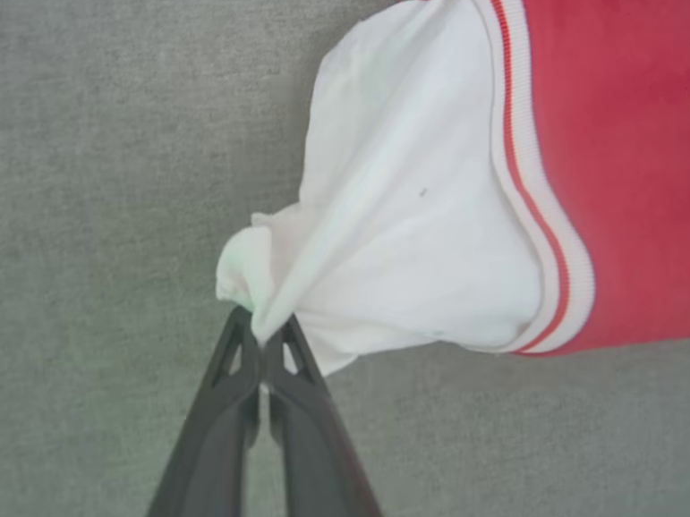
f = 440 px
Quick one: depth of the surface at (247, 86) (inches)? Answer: 6.0in
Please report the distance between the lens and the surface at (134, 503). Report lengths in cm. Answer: 14.1cm
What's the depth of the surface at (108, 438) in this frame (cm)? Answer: 13.6cm
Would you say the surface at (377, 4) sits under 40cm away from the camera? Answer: Yes
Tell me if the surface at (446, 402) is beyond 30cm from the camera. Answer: No
